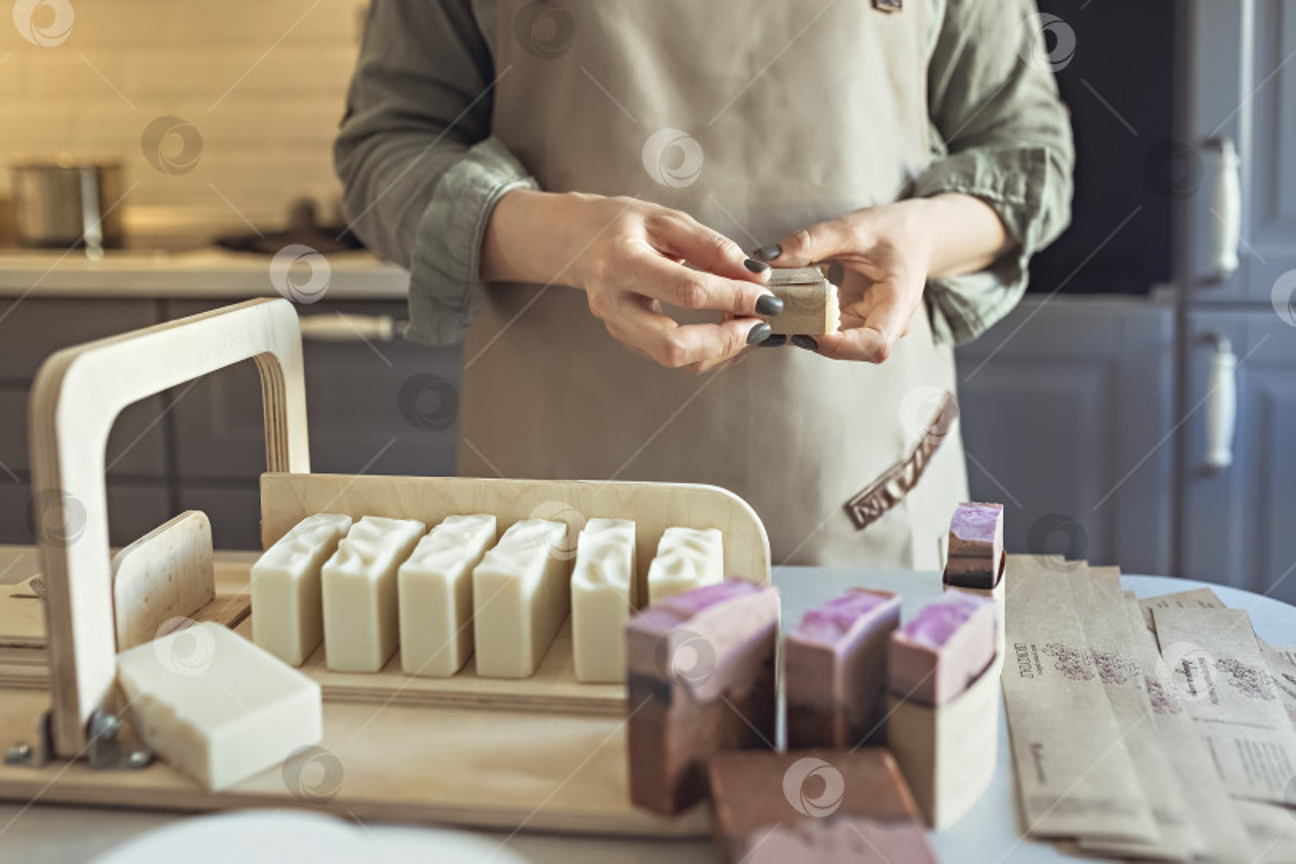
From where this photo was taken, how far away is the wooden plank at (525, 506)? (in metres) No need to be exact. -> 1.36
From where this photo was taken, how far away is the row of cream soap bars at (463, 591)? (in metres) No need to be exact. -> 1.28
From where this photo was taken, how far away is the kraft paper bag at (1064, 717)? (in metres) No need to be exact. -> 1.23
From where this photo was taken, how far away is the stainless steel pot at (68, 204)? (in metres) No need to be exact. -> 3.07
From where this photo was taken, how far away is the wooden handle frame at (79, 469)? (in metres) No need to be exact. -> 1.18
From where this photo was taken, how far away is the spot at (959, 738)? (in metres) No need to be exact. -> 1.13
